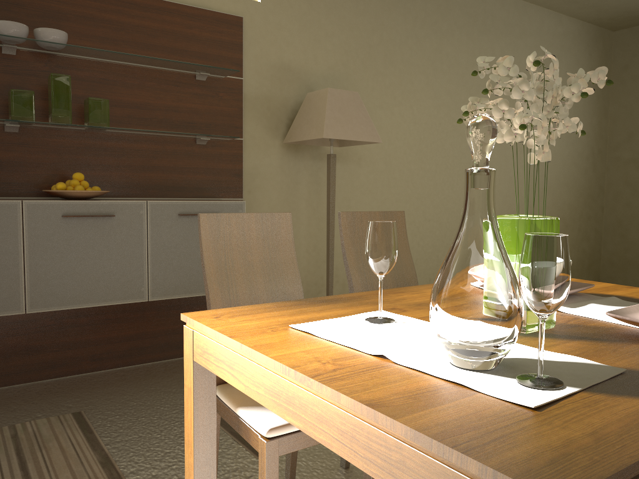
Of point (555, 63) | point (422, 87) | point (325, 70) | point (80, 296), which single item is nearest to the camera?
point (555, 63)

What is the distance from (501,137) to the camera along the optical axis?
4.12 feet

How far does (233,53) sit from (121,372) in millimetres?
2151

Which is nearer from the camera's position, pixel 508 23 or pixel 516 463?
pixel 516 463

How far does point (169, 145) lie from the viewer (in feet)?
11.4

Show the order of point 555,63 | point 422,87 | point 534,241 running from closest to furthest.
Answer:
point 534,241 → point 555,63 → point 422,87

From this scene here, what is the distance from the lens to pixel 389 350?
40.5 inches

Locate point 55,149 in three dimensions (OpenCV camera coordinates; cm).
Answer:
(-148, -50, 311)

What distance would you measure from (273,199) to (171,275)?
1.06m

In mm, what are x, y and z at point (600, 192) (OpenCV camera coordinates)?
(3301, -553, 6498)

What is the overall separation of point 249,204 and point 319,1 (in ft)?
5.27

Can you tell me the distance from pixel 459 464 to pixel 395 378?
0.26m

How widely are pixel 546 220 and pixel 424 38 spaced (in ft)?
12.8

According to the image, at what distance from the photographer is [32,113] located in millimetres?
2844

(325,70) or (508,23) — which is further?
(508,23)

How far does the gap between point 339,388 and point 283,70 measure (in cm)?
343

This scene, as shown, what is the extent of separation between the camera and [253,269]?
188cm

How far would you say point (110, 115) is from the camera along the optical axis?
326 centimetres

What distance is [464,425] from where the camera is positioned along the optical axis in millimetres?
714

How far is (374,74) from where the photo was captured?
4424 millimetres

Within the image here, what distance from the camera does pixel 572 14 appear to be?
5821 mm

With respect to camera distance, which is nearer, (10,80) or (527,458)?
(527,458)

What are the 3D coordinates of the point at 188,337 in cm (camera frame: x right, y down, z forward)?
(-31, 24, 133)
